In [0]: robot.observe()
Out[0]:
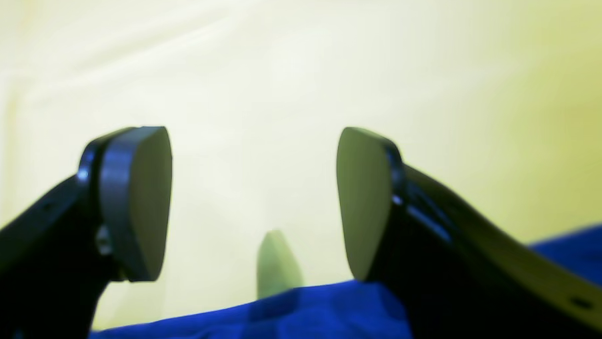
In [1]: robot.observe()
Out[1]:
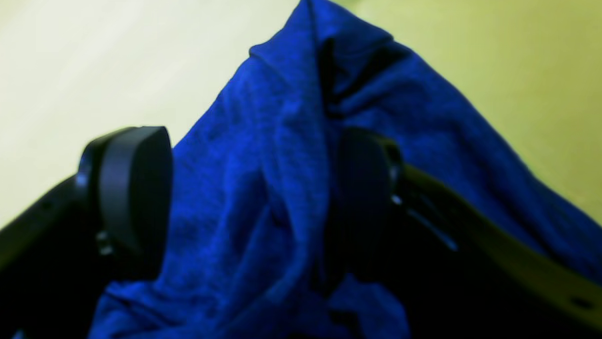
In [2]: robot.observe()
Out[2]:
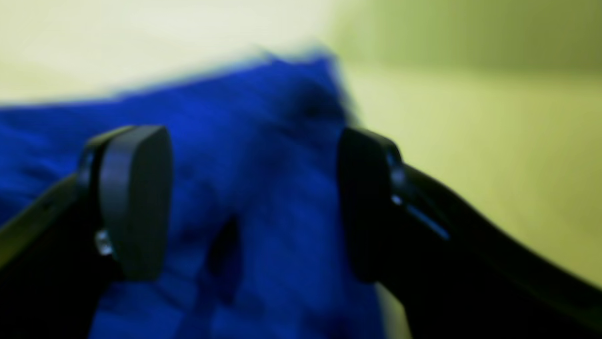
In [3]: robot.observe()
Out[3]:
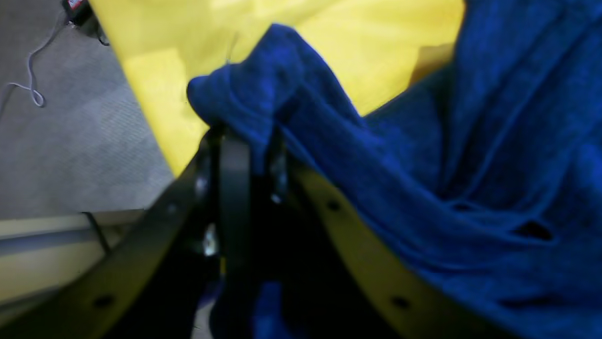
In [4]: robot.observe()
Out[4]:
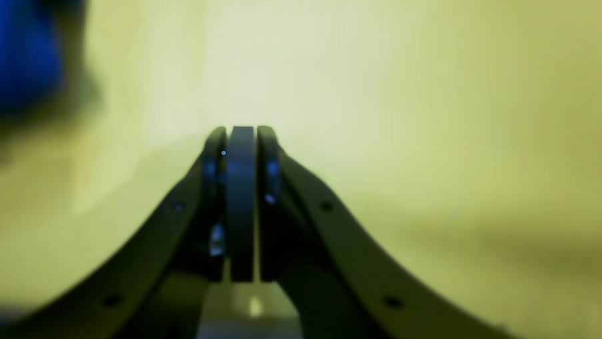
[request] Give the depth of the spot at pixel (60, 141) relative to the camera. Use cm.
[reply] 14
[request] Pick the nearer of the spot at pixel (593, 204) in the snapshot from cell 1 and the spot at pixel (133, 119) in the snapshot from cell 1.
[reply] spot at pixel (593, 204) in the snapshot from cell 1
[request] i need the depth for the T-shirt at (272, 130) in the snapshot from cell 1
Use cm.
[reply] 12
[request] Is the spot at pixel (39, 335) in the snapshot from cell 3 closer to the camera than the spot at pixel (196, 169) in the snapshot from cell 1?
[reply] Yep.
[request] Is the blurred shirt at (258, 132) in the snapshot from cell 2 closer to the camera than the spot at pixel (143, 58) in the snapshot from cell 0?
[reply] Yep.
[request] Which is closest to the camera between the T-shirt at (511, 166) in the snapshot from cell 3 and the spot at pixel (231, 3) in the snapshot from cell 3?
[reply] T-shirt at (511, 166) in the snapshot from cell 3
